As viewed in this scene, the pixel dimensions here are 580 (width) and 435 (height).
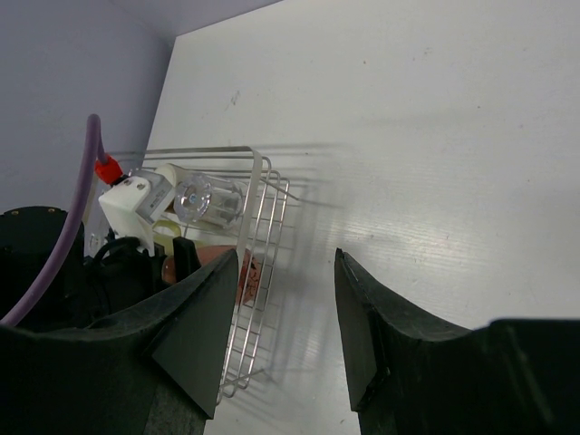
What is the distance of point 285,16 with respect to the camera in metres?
0.587

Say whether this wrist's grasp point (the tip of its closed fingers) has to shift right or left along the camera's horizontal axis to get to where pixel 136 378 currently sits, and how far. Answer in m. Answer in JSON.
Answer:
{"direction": "left", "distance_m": 0.022}

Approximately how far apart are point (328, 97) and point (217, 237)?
27.5 cm

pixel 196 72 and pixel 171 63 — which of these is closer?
pixel 196 72

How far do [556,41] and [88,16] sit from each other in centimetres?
77.4

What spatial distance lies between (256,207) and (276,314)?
16.0 cm

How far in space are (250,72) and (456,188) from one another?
40.5cm

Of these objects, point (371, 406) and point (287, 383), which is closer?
point (371, 406)

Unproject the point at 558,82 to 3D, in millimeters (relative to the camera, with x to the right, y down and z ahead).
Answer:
(253, -129, 339)

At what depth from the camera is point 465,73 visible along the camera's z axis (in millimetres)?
394

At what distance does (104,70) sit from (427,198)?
68.4 cm

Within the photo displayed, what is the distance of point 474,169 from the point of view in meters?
0.368

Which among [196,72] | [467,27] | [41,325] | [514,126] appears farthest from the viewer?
[196,72]

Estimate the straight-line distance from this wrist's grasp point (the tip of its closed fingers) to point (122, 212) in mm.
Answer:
216

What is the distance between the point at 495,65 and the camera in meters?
0.377

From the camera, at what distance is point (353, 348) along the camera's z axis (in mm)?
97

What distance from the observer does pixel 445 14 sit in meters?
0.423

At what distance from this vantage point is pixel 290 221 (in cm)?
49.4

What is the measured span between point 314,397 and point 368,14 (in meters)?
0.507

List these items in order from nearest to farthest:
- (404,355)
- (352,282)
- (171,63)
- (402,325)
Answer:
(404,355) → (402,325) → (352,282) → (171,63)

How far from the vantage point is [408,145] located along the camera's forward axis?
0.416 m

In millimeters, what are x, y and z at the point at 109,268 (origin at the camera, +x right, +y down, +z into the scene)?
(-166, 47, 310)

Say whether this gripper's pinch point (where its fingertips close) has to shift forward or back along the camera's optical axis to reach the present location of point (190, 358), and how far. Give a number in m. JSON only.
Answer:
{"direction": "back", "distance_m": 0.062}

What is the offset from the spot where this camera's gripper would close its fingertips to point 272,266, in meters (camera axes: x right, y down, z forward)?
(-0.029, 0.053, 0.345)

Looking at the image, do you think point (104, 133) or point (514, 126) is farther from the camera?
point (104, 133)

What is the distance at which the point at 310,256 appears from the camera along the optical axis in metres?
0.463

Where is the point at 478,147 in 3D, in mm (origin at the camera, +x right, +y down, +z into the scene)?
(189, -71, 370)
